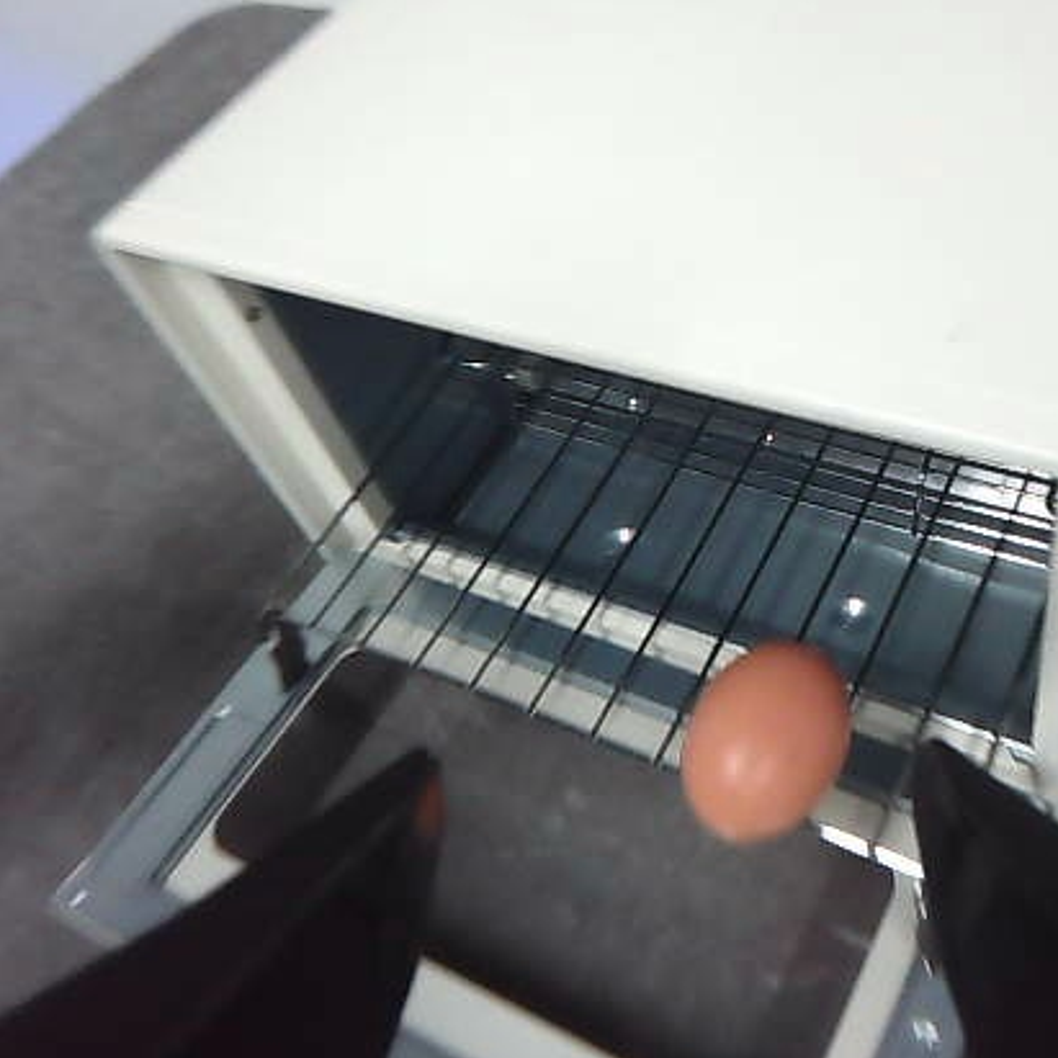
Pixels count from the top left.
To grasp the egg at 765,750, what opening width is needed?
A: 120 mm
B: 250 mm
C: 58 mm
C: 58 mm
